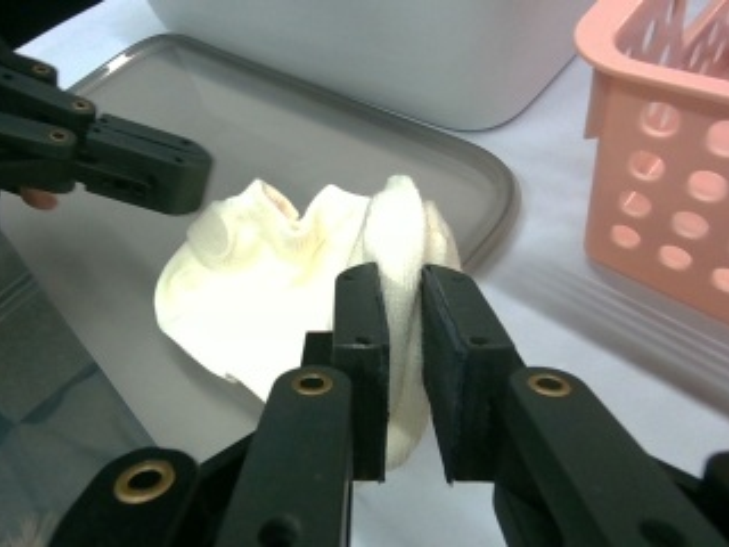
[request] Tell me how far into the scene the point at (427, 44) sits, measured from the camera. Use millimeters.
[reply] Approximately 200mm
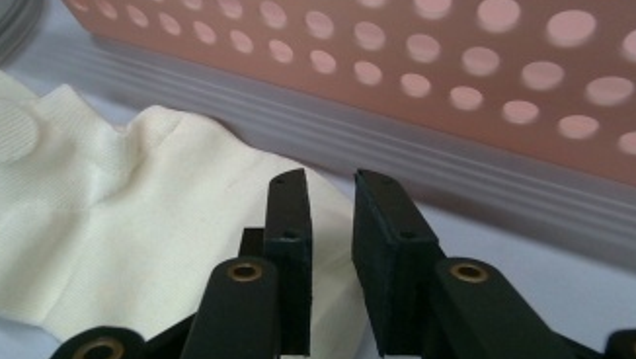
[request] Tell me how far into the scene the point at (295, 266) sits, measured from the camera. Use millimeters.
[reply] Approximately 73mm
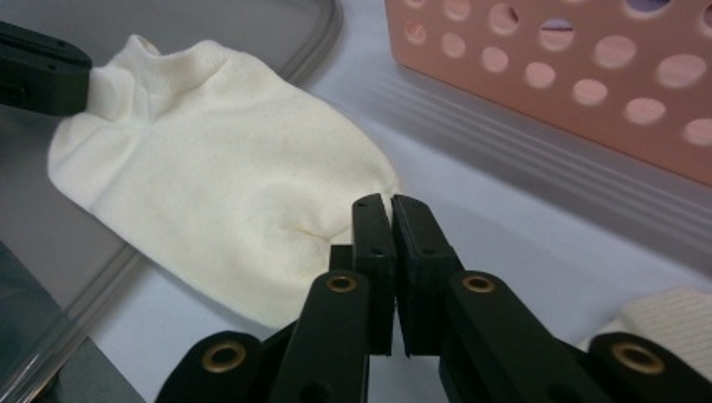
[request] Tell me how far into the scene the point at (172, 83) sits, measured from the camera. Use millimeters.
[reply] Approximately 137mm
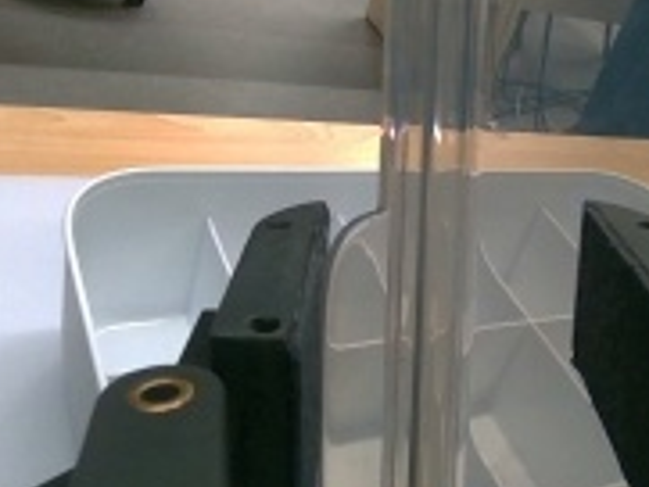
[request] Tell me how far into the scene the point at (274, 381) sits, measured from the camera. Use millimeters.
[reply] Approximately 74mm
